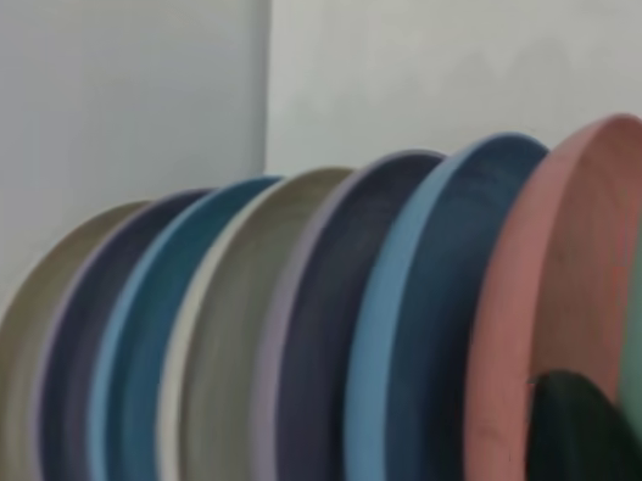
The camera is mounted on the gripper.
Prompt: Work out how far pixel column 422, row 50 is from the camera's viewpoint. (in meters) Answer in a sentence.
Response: Along the camera's viewing axis, pixel column 422, row 50 is 0.445 meters out.

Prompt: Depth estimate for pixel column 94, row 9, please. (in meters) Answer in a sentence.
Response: The distance between the lens and pixel column 94, row 9 is 0.400 meters.

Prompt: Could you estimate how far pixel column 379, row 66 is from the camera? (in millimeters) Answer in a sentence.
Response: From the lens, pixel column 379, row 66 is about 459 millimeters away.

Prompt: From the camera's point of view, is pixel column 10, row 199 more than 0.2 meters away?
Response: yes

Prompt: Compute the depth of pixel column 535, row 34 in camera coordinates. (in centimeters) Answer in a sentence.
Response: Pixel column 535, row 34 has a depth from the camera of 40.7 centimeters.

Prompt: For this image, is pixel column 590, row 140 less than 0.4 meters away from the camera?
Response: yes

